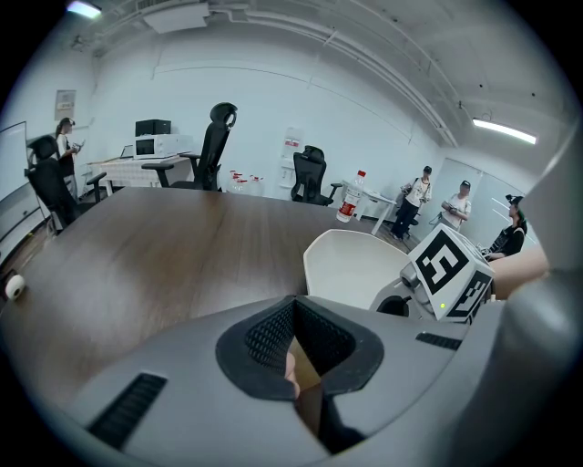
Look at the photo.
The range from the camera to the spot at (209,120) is 1.62 m.
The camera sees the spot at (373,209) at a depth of 3.03 m.
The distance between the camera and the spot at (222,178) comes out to 2.04 m.
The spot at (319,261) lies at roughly 0.28 m from the camera.
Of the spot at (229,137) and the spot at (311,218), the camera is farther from the spot at (229,137).
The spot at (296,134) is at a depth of 1.97 m.
